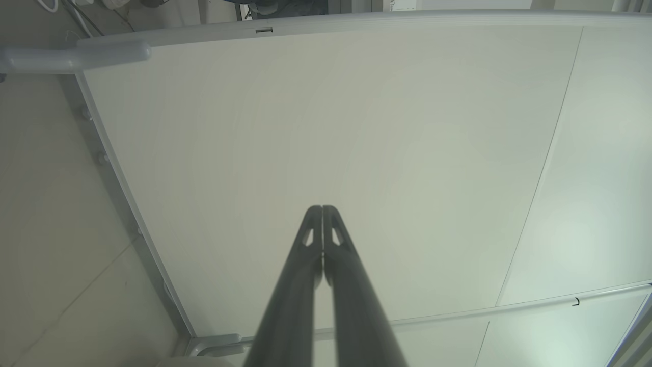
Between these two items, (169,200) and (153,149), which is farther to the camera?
(169,200)

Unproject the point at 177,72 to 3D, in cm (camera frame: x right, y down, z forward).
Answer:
(-33.7, -28.0, 55.4)

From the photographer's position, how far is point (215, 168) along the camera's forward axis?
658mm

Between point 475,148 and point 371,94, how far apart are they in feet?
1.11

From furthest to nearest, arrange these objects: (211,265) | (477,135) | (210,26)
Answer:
1. (211,265)
2. (477,135)
3. (210,26)

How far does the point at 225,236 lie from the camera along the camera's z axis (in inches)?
29.59

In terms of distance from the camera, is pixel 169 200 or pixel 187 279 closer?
pixel 169 200

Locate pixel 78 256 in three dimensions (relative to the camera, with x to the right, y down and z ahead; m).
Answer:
(-0.595, 0.147, 0.570)

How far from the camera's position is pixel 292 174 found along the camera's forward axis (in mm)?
681

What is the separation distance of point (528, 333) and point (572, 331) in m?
0.25

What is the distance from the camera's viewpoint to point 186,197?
26.96 inches

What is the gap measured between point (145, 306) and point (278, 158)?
2.165ft

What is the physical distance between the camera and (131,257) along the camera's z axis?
74.9 cm

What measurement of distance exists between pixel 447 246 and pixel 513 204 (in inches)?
9.53

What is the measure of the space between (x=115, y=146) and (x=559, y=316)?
174.5 cm

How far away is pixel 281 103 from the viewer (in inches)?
23.63

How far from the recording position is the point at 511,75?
611 millimetres

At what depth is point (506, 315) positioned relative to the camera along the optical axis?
0.98 meters

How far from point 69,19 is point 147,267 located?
2.423 feet

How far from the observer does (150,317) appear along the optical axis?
796 mm

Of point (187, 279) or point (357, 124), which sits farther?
point (187, 279)

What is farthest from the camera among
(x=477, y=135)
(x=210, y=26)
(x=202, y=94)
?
(x=477, y=135)

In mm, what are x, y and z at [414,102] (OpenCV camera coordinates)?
(223, -234, 622)
